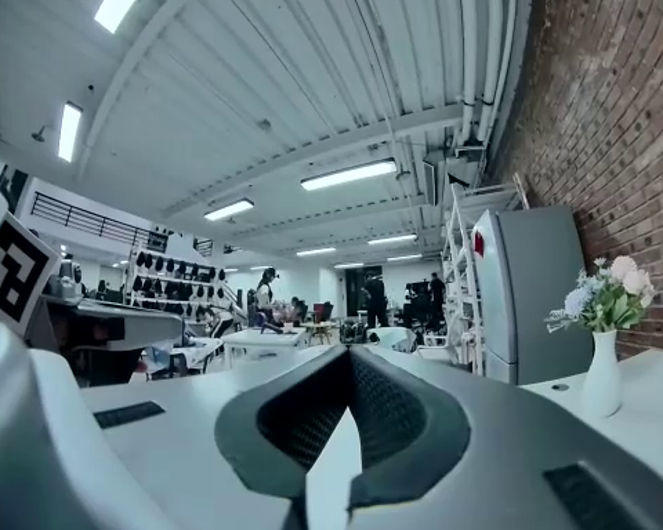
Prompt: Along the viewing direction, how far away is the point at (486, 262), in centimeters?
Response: 109.2 cm

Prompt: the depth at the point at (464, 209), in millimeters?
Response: 1533 mm

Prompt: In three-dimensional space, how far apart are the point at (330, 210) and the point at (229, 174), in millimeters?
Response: 1953 mm

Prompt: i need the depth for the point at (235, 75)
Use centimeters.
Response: 132.4 cm

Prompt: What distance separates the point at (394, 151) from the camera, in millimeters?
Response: 2142 mm

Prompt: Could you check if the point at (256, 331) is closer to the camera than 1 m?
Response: no

